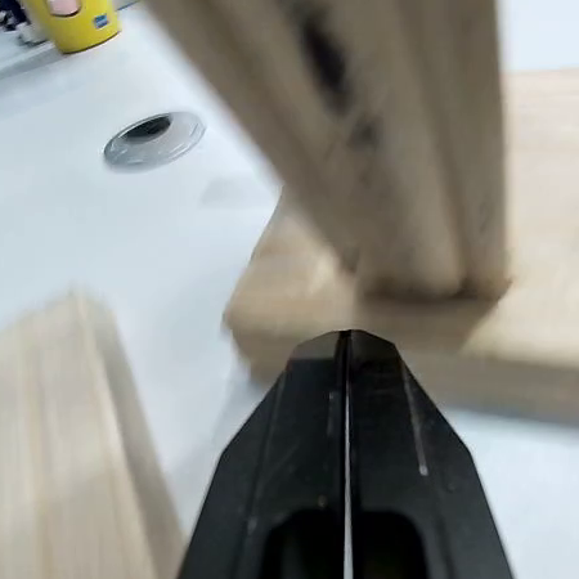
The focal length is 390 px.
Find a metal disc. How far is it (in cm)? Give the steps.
Position in the image: (160, 139)
Edges: (104, 157), (202, 125)
Size in the image = √((202 - 104)² + (157 - 125)²) = 103 px
True size ≈ 6.7 cm
Distance = focal length × true size / size in the image = 390 × 6.7 / 103 = 25.4 cm
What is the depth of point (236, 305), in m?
0.129
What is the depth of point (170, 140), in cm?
25.3
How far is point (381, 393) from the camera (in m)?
0.069
